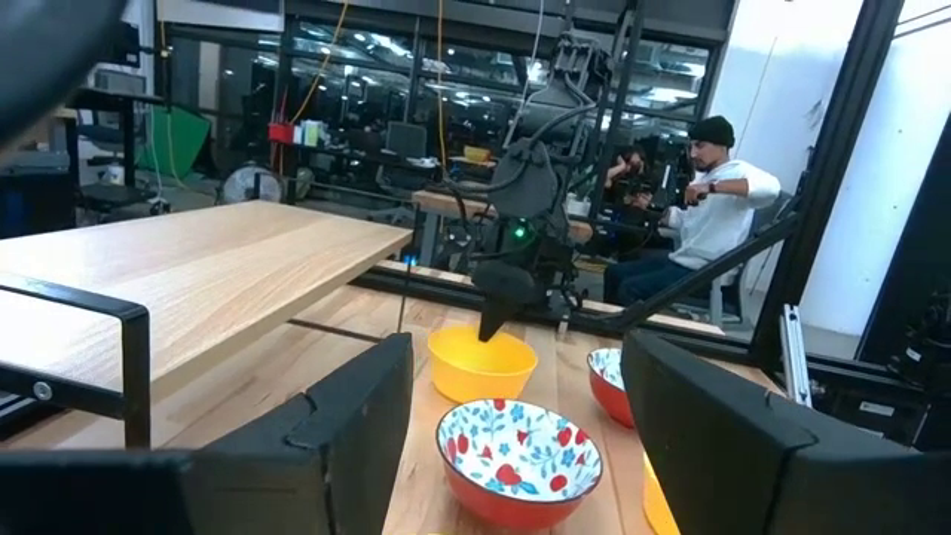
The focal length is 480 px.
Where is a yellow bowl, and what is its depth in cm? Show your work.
Position in the image: (497, 358)
Endpoints: (432, 365), (536, 359)
Apparent size = √((536 - 432)² + (365 - 359)²) = 104 px
Physical size ≈ 11.7 cm
Distance = focal length · physical size / apparent size = 480 · 11.7 / 104 = 54.0 cm
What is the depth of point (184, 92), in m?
4.172
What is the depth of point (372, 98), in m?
4.176
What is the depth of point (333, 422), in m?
0.065
